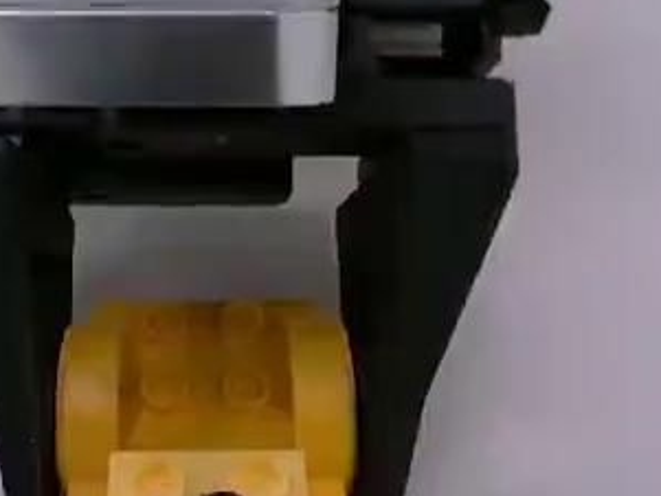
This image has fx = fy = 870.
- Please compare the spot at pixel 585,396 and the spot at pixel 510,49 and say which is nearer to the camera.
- The spot at pixel 585,396
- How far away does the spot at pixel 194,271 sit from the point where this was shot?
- ~0.22 m
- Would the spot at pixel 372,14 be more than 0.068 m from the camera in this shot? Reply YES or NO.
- YES
